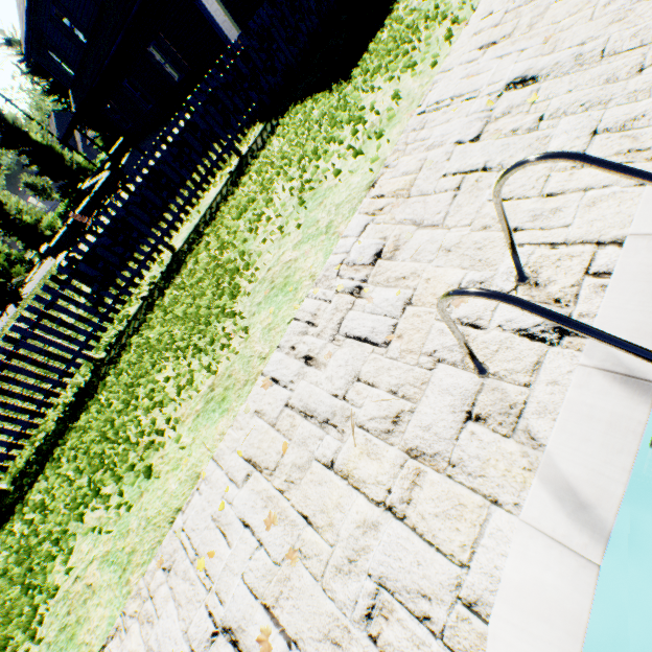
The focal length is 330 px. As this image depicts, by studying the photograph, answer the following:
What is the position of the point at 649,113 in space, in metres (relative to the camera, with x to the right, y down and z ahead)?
(2.15, -1.41, 2.26)

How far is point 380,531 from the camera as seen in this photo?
6.39ft

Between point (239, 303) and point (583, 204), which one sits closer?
point (583, 204)

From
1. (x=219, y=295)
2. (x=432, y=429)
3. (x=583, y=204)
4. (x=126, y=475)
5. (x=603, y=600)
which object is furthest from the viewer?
(x=219, y=295)

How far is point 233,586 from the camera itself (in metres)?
2.32

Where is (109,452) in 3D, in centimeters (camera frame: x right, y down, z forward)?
(-283, 166, 432)

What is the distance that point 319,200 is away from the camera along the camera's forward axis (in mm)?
4453

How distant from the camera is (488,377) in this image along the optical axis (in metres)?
2.02

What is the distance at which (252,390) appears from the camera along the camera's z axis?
3247 millimetres

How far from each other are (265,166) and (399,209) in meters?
3.78

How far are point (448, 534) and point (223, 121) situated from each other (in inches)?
322

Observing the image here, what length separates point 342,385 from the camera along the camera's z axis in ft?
8.66

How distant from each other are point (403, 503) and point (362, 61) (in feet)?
22.6

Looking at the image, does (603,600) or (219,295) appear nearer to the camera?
(603,600)

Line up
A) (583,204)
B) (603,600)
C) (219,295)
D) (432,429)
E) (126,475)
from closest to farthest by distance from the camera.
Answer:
(432,429)
(583,204)
(603,600)
(126,475)
(219,295)

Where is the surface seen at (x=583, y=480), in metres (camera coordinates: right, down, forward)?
(1.17, 0.70, 1.52)

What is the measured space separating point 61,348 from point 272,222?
15.1 ft

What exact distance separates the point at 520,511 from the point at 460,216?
215 centimetres

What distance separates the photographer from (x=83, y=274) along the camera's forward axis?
8.49 meters

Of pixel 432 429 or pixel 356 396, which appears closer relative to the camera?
pixel 432 429

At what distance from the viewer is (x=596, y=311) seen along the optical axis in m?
1.86

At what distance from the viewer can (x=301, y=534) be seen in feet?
7.29

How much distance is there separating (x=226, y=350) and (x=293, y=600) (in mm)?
2589
